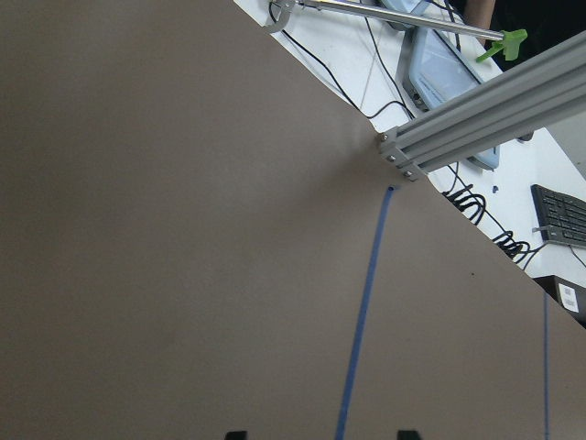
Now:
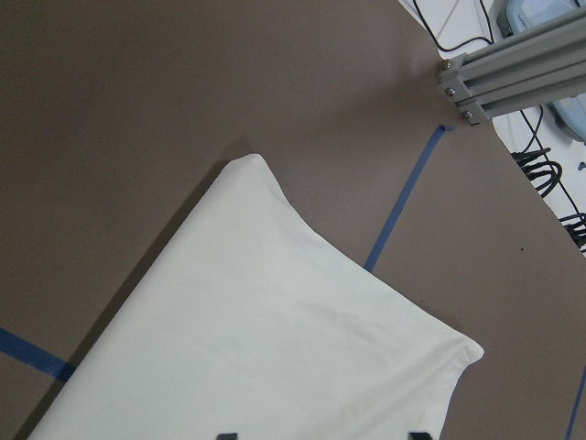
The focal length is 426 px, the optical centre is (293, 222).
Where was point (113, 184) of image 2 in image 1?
[144, 300]
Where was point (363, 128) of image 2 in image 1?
[331, 203]
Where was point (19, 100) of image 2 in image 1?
[53, 243]
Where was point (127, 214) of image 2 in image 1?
[160, 324]
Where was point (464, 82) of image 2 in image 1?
[401, 149]
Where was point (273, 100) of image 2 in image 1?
[257, 195]
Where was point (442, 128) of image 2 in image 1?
[391, 189]
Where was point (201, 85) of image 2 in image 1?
[199, 196]
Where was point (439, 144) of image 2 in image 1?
[392, 202]
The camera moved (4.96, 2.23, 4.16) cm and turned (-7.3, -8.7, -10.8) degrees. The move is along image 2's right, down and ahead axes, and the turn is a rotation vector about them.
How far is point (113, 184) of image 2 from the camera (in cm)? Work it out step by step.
Match in image 1: (144, 300)
Lens distortion: small
Corrected for the turn = (144, 300) rotated by (7.3, 8.7, 10.8) degrees = (208, 221)
Shift in x = 208 - 113 = 95 px
Pixels from centre = 208 - 293 = -85 px
Depth = (focal length * move right - pixels from centre * move ahead) / shift = (426 * 4.96 - (-85) * 4.16) / 95 = (2112.96 - (-353.6)) / 95 = 2466.56 / 95 = 26.0 cm
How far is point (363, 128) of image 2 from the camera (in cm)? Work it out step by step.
Match in image 1: (331, 203)
Lens distortion: small
Corrected for the turn = (331, 203) rotated by (7.3, 8.7, 10.8) degrees = (407, 161)
Shift in x = 407 - 363 = 44 px
Pixels from centre = 407 - 293 = 114 px
Depth = (focal length * move right - pixels from centre * move ahead) / shift = (426 * 4.96 - 114 * 4.16) / 44 = (2112.96 - 474.24) / 44 = 1638.72 / 44 = 37.2 cm
